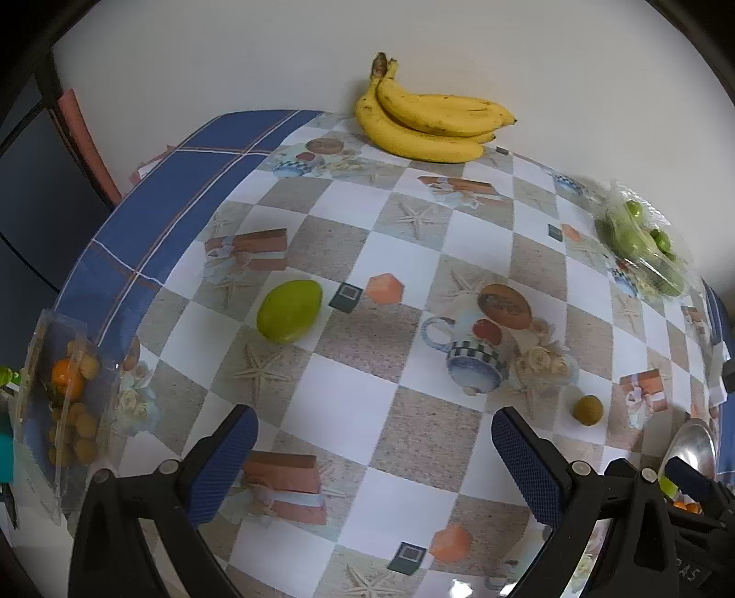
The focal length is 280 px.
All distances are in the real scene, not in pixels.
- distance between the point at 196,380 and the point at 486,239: 0.289 metres
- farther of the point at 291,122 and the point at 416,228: The point at 291,122
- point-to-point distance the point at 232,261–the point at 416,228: 0.177 metres
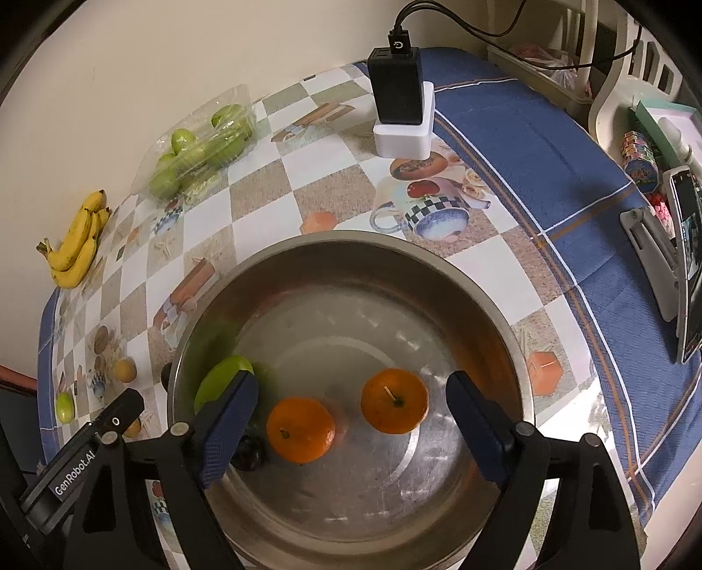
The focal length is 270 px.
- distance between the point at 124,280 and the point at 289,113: 0.313 metres
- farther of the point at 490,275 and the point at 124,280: The point at 124,280
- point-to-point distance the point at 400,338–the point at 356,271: 0.052 metres
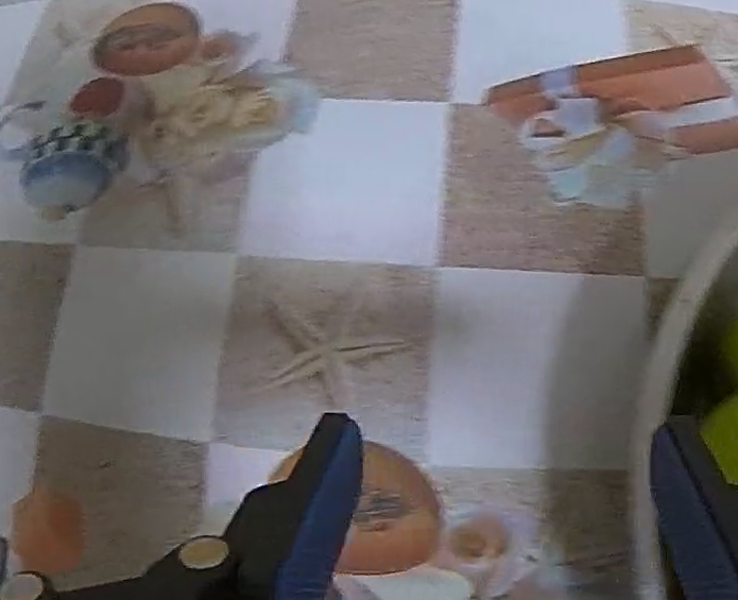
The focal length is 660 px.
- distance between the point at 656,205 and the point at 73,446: 0.212 metres
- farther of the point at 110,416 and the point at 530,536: The point at 110,416
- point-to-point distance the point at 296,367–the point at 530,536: 0.086 metres
